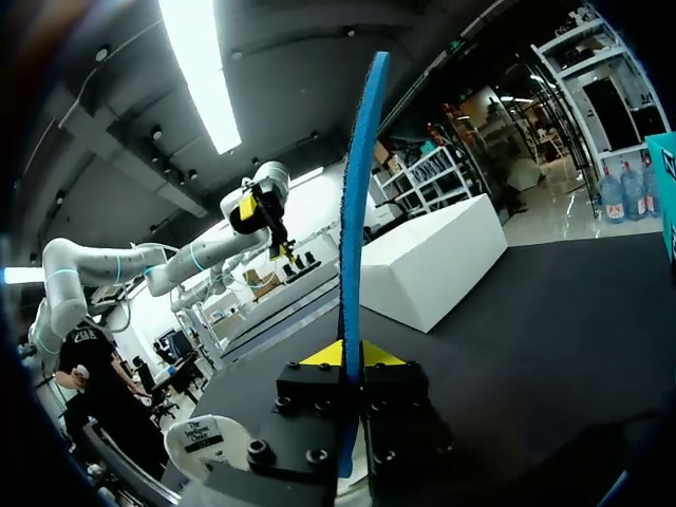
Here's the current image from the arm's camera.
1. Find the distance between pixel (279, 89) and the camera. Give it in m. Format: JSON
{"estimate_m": 2.469}
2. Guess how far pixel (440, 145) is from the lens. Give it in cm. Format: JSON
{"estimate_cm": 272.5}
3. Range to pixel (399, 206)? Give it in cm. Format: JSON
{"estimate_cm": 383.8}
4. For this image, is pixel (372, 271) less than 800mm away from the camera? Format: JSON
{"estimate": true}
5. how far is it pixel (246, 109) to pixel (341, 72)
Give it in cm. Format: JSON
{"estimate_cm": 164.5}
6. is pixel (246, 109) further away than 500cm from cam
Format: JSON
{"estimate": false}
